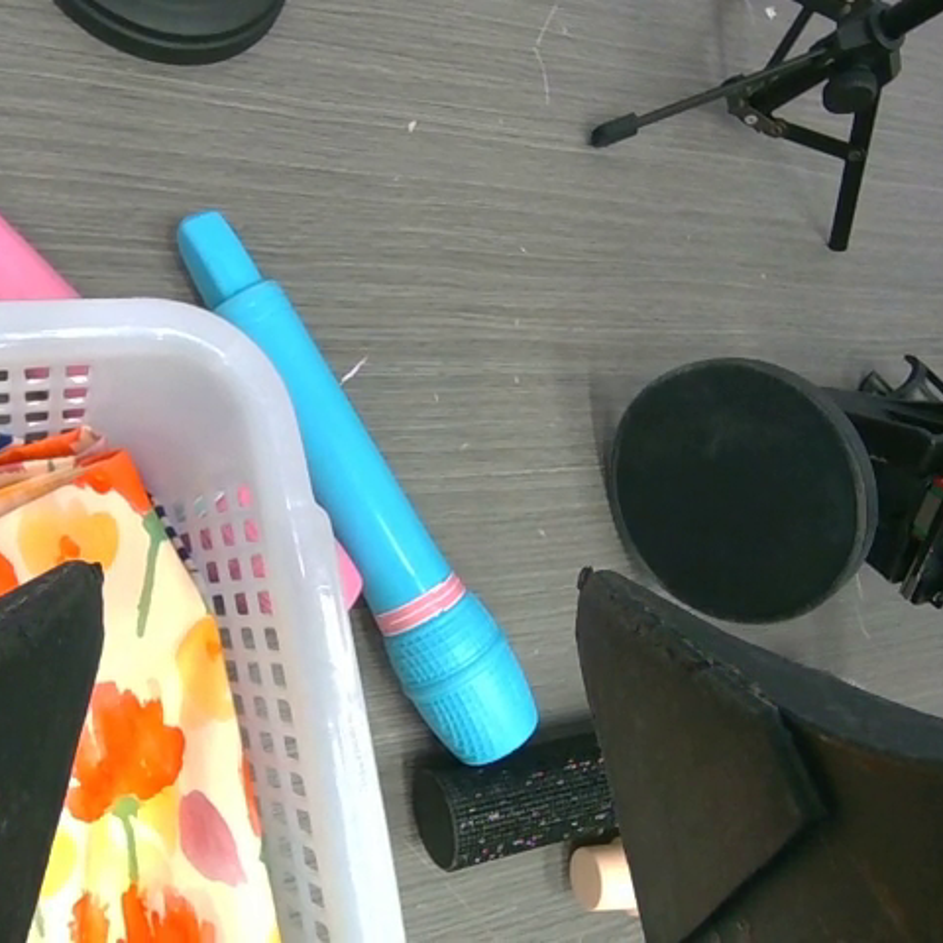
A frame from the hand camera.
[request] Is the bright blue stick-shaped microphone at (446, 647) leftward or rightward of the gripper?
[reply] Right
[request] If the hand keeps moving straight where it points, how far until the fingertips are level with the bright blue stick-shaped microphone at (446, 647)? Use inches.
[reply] 2.8 in
